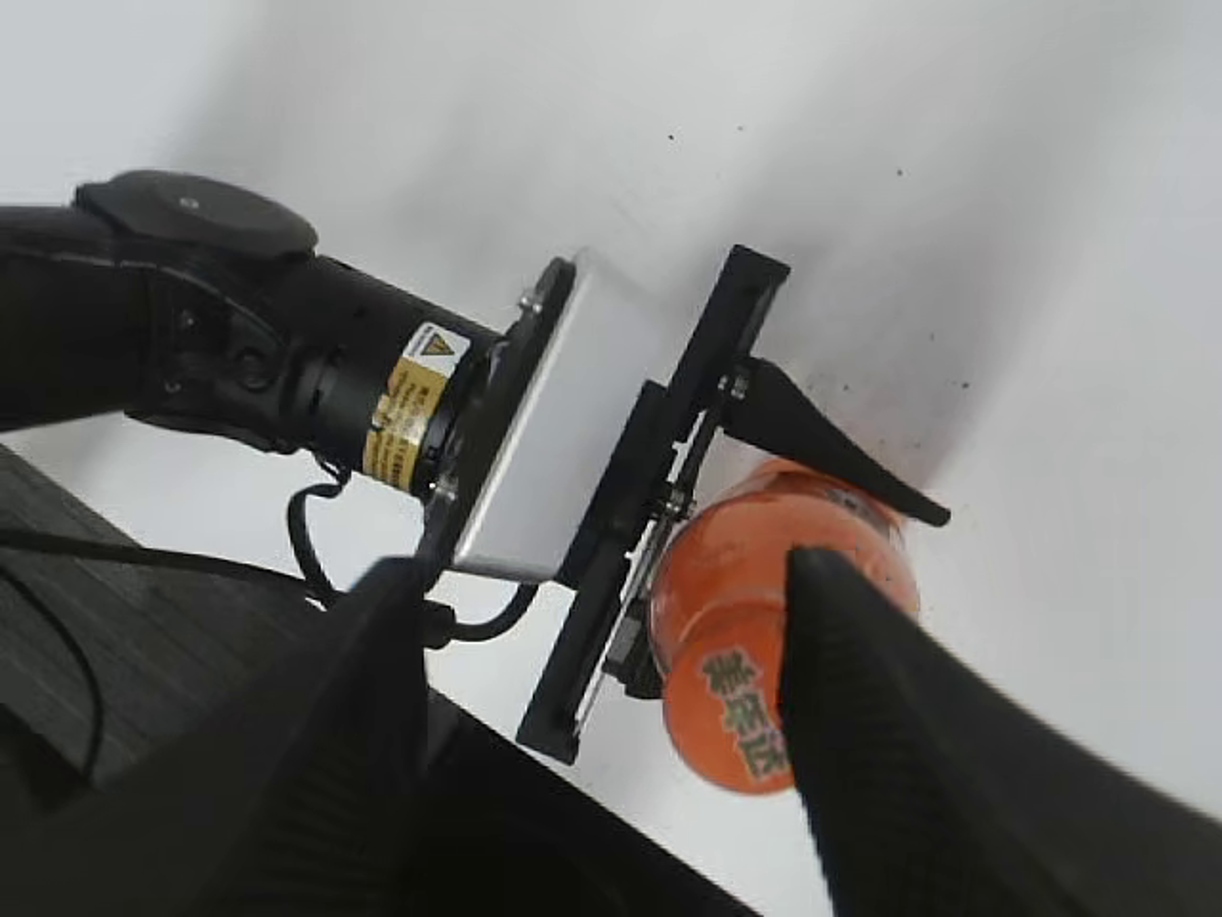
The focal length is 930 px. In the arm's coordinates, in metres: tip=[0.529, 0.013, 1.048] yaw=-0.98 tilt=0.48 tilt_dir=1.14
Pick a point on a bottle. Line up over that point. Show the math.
Bottle: pixel (718, 587)
Where the gripper would land: (700, 533)
Gap right in the image ≈ 0.007 m
Gap up in the image ≈ -0.008 m
Image right, in the arm's axes = (cos(yaw), sin(yaw)) = (cos(-0.98), sin(-0.98)) = (0.557, -0.830)
Image up, in the arm's axes = (-sin(yaw), cos(yaw)) = (0.830, 0.557)
Move = gap right × image right + gap up × image up = 0.007 × (0.557, -0.830) + (-0.008) × (0.830, 0.557) = (-0.003, -0.010) m
Target = tip + move = (0.529, 0.013) + (-0.003, -0.010) = (0.526, 0.003) m
Distance to move = √((-0.003)² + (-0.010)²) = 0.010 m
Already lined up (within 0.02 m)? 0.010 < 0.02, so yes
